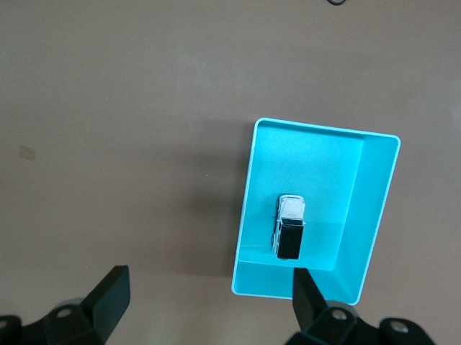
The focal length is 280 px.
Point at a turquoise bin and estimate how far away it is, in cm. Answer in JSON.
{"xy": [340, 168], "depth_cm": 55.9}
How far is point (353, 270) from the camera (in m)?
0.535
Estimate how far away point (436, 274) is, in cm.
61.9
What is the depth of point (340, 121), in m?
0.539
